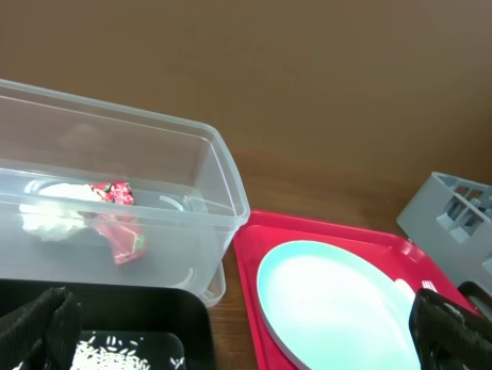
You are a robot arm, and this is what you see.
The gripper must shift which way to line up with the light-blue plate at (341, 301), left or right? right
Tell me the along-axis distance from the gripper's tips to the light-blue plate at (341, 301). 0.207 m
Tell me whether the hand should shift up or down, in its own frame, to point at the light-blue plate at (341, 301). down
